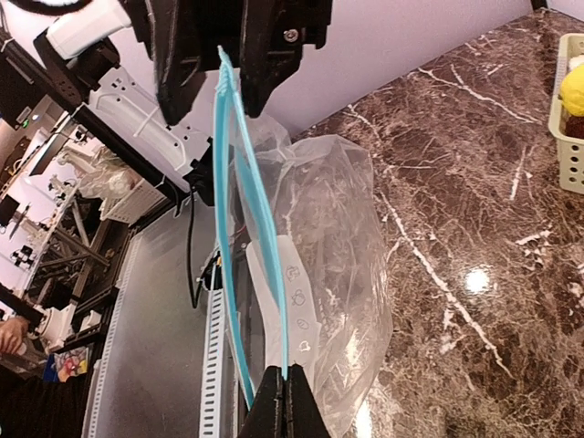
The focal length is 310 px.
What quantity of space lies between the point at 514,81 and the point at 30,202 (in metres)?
4.286

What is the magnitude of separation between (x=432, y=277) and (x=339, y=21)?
18.72 inches

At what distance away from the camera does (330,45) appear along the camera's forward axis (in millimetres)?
527

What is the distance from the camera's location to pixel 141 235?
2.761ft

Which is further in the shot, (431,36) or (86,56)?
(431,36)

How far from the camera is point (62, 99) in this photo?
0.545m

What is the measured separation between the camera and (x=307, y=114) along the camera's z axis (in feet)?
2.058

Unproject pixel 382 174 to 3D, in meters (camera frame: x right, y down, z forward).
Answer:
(0.140, -0.063, 0.424)

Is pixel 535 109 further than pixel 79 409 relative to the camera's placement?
No

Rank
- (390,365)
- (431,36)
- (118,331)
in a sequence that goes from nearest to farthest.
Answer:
1. (390,365)
2. (431,36)
3. (118,331)

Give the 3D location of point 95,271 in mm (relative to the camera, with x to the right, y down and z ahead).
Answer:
(-2164, 595, 3126)

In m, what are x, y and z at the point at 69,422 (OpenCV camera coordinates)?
(-0.613, 0.583, 0.619)

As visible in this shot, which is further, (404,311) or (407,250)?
(407,250)

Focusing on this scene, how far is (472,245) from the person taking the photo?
285 mm

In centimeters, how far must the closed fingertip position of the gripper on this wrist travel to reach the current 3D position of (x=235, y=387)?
31.2

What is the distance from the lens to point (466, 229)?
299mm

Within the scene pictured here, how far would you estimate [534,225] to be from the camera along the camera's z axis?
0.813ft

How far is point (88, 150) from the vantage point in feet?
3.480

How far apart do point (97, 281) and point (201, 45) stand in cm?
361.7

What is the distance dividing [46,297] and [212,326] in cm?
249.6

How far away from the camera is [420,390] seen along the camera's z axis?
0.236 m

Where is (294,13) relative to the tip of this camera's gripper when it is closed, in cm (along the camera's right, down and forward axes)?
(0.5, -15.2, 3.5)

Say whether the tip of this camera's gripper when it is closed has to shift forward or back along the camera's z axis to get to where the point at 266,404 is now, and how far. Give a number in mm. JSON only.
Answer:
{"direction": "back", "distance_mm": 24}

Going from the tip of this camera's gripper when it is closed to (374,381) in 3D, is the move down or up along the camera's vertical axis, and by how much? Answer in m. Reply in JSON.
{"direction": "down", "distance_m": 0.105}

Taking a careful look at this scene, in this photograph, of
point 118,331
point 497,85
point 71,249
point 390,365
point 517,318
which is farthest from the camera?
point 71,249

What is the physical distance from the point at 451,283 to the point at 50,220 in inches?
158.80

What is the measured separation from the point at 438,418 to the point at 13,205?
3.669 metres
